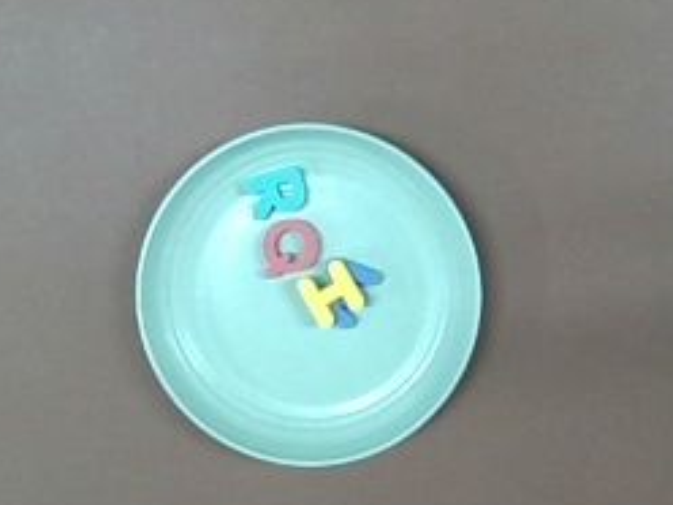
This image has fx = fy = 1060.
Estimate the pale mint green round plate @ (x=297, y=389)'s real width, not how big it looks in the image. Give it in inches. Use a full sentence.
The span of the pale mint green round plate @ (x=297, y=389) from edge to edge is 7.8 inches.
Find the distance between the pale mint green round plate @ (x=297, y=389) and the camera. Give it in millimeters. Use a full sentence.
The pale mint green round plate @ (x=297, y=389) appears at a camera distance of 629 millimeters.
